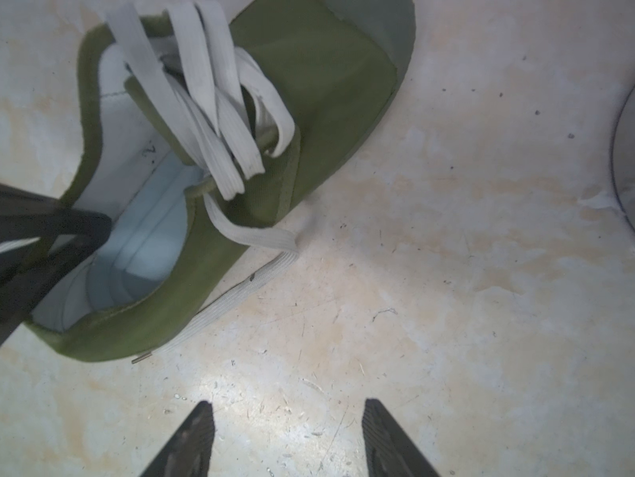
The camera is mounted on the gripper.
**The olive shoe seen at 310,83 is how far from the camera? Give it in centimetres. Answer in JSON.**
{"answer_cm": 13.9}

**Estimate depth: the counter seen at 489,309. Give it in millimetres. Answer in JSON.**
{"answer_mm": 179}

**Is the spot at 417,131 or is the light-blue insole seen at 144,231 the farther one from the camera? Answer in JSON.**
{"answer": "spot at 417,131"}

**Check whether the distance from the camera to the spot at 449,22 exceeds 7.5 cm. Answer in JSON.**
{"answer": true}

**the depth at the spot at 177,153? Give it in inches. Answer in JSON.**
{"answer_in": 4.0}

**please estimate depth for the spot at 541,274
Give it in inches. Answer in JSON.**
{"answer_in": 7.0}

